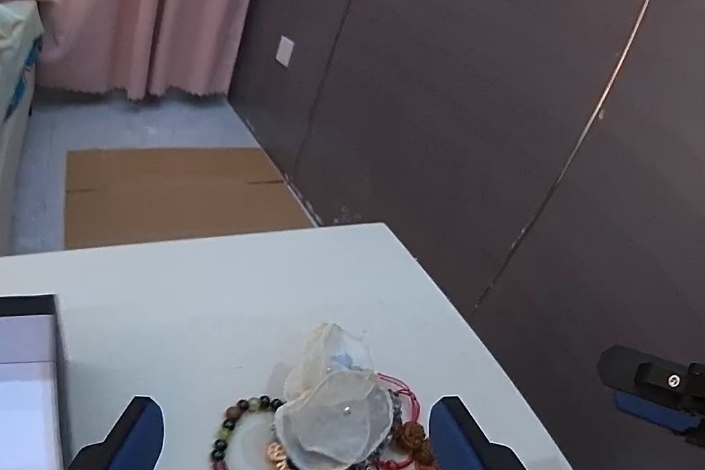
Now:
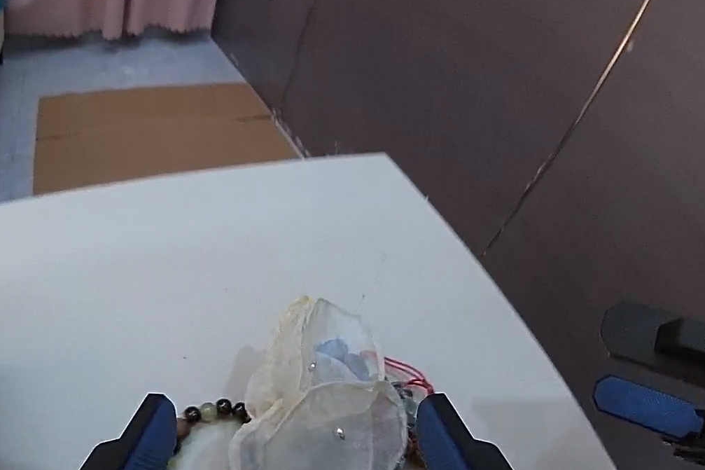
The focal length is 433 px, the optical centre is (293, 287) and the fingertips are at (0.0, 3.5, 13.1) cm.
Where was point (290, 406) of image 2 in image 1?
[313, 390]
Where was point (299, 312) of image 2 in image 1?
[320, 332]
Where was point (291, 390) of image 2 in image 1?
[316, 380]
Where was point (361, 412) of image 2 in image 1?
[362, 398]
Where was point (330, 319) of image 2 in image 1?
[341, 340]
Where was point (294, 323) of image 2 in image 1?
[317, 339]
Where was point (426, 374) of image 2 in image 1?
[410, 387]
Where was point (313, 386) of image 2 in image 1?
[329, 376]
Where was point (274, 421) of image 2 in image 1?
[303, 401]
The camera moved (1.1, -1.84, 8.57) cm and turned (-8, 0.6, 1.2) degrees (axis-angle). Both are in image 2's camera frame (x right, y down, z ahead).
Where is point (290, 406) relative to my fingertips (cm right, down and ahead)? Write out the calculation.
In image 1: (313, 390)
Lens distortion: small
Without the rotation = (313, 390) rotated by (8, -0.6, -1.2) degrees = (310, 327)
Parallax in y = 327 − 406 = -79 px
Pixels from centre = 327 − 287 = 40 px
Depth = (focal length × move down − pixels from centre × move ahead) / parallax = (433 × (-1.84) − 40 × 8.57) / (-79) = (-796.72 − 342.8) / (-79) = -1139.52 / (-79) = 14.4 cm
Right of the camera = (x − centre x) × depth / focal length = (290 − 293) × 14.4 / 433 = -0.1 cm
Down from the camera = (y − centre y) × depth / focal length = (406 − 287) × 14.4 / 433 = 4.0 cm
From the fingertips = (right, down, depth) − fingertips = (-0.1, 4.0, 14.4) − (0.0, 3.5, 13.1) = (-0.1, 0.5, 1.3) cm
Is that point where the fingertips would close? maybe
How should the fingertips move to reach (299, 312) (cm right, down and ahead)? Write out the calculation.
In image 1: (320, 332)
Lens distortion: small
Without the rotation = (320, 332) rotated by (8, -0.6, -1.2) degrees = (316, 271)
Parallax in y = 271 − 312 = -41 px
Pixels from centre = 271 − 287 = -16 px
Depth = (focal length × move down − pixels from centre × move ahead) / parallax = (433 × (-1.84) − (-16) × 8.57) / (-41) = (-796.72 − (-137.12)) / (-41) = -659.6 / (-41) = 16.1 cm
Right of the camera = (x − centre x) × depth / focal length = (299 − 293) × 16.1 / 433 = 0.2 cm
Down from the camera = (y − centre y) × depth / focal length = (312 − 287) × 16.1 / 433 = 0.9 cm
From the fingertips = (right, down, depth) − fingertips = (0.2, 0.9, 16.1) − (0.0, 3.5, 13.1) = (0.2, -2.6, 3.0) cm
Is that point where the fingertips would close? no
